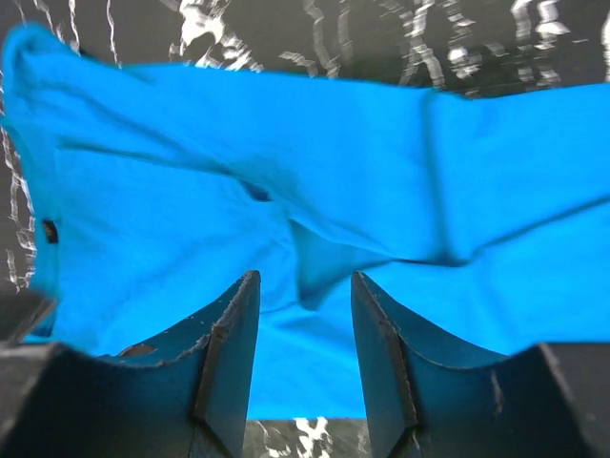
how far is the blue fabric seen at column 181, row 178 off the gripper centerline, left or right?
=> Around 86 mm left.
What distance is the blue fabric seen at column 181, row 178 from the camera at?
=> The depth is 258 mm.
